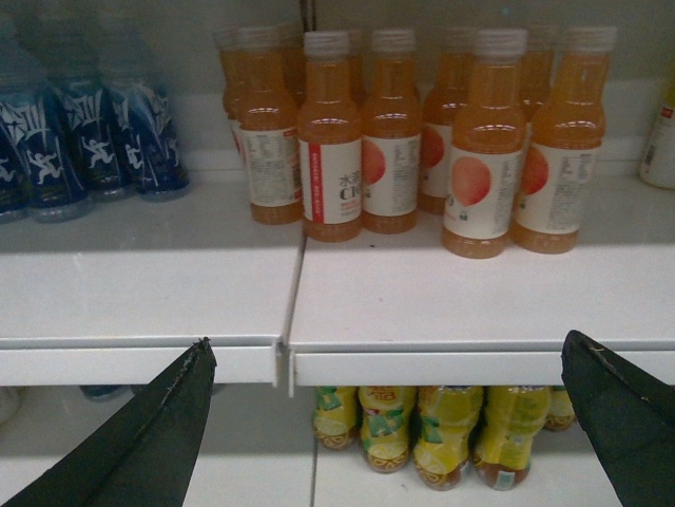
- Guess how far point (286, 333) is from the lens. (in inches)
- About 12.6in.
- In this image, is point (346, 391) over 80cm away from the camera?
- No.
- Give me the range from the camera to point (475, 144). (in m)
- About 0.359m.
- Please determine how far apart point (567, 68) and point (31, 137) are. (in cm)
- About 53.1cm.
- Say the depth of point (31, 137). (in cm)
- About 44.8cm.
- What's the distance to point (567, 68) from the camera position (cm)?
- About 35.2cm.
